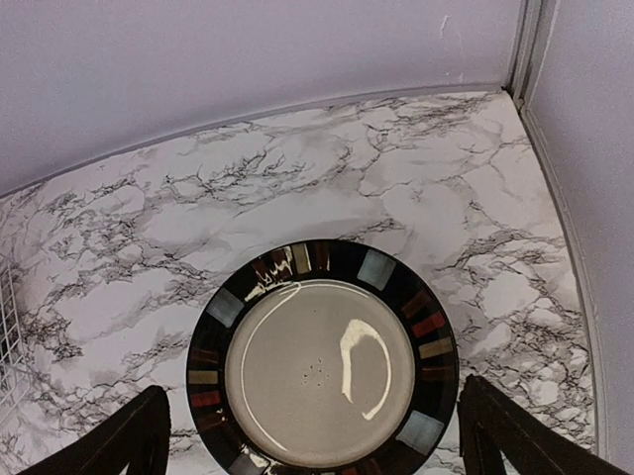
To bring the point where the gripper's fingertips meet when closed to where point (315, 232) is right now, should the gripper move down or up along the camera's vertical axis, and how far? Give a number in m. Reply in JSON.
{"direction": "up", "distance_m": 0.055}

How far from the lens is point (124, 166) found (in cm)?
47.6

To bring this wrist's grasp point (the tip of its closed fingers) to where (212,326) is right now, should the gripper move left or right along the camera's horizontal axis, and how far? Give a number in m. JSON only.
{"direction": "left", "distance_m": 0.086}

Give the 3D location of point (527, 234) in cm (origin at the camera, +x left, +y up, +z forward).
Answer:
(-21.4, 0.1, 28.8)

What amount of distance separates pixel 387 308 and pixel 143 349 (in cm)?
26.4

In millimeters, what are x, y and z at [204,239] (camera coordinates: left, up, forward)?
(117, -5, 374)

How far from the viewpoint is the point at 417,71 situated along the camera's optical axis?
0.390m

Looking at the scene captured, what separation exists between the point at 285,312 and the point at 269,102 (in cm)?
29.5

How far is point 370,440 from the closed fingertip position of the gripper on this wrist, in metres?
0.173

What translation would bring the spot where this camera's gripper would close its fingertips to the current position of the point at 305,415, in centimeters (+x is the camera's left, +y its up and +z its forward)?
(0.4, -9.2, 15.4)

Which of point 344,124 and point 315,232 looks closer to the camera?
point 315,232

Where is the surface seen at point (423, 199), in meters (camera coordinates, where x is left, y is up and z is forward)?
(-0.116, 0.036, 0.331)

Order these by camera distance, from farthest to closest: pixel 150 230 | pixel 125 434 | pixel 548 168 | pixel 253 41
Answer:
pixel 150 230 > pixel 253 41 > pixel 548 168 > pixel 125 434

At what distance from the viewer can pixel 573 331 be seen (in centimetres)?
23.8

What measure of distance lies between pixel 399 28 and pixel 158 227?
377 mm

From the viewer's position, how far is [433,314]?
0.245 m

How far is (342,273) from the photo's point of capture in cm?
28.7

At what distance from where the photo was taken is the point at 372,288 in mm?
275

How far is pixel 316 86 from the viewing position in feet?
1.383

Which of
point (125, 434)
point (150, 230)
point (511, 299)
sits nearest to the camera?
point (125, 434)

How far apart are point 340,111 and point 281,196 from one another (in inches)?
5.44

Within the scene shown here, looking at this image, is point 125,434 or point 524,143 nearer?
point 125,434

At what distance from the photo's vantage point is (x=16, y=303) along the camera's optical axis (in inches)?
16.70

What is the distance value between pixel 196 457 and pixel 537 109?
0.561m

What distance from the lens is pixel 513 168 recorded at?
1.050 feet

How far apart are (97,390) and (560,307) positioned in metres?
0.502

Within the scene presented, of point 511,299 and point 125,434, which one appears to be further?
point 511,299
